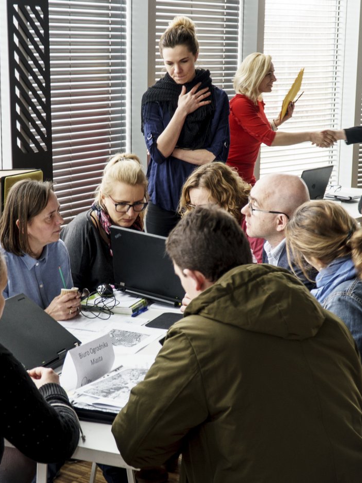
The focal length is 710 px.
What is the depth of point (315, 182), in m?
5.461
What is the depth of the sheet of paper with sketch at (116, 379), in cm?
220.9
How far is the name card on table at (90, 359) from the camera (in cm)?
230.7
